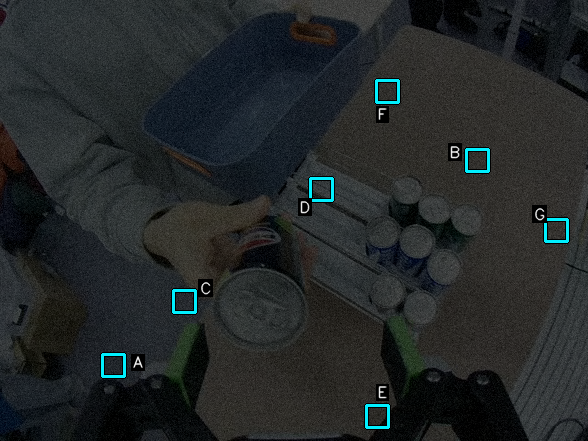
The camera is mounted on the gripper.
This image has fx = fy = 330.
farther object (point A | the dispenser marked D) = Point A.
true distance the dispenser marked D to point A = 65.3 inches.
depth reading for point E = 19.9 inches.
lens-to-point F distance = 29.2 inches.
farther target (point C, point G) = Point C.
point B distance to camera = 24.7 inches.
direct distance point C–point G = 63.5 inches.
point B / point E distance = 21.7 inches.
